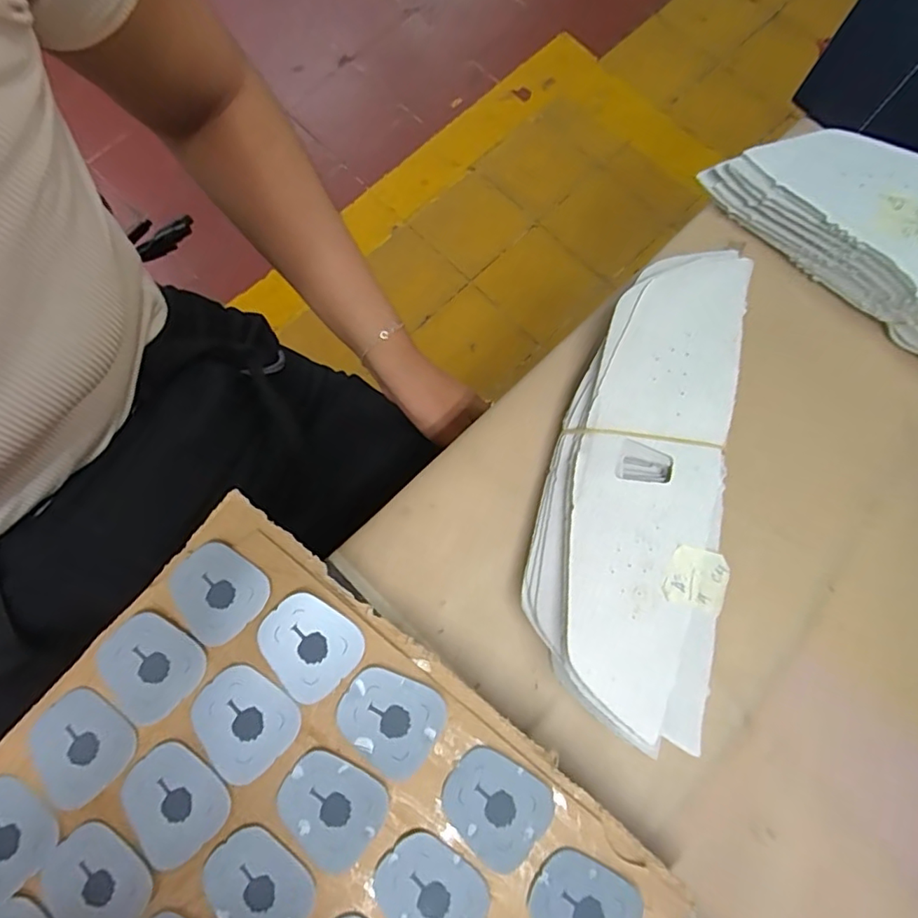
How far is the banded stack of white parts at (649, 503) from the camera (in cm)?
24.2
